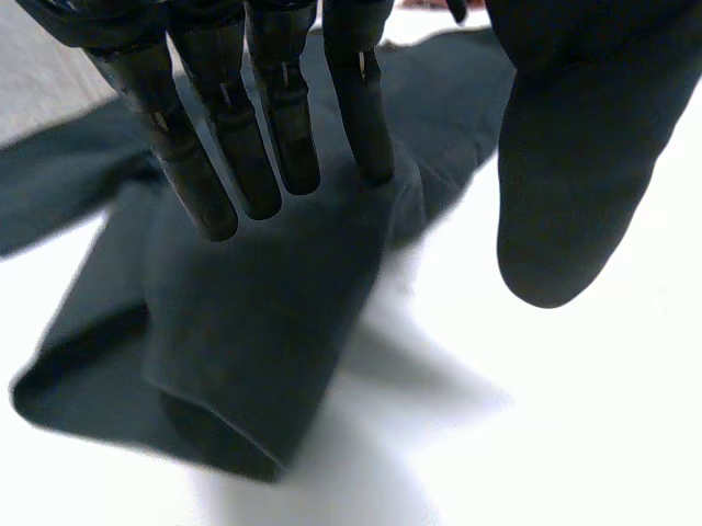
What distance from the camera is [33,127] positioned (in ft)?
2.038

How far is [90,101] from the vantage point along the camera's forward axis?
65.6 centimetres

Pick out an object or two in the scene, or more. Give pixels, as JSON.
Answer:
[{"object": "leg", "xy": [252, 330]}]

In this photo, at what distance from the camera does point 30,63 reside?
23.43 inches

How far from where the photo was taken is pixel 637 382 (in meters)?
0.210

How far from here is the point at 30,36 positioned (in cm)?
58.6

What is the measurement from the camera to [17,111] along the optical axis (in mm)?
605
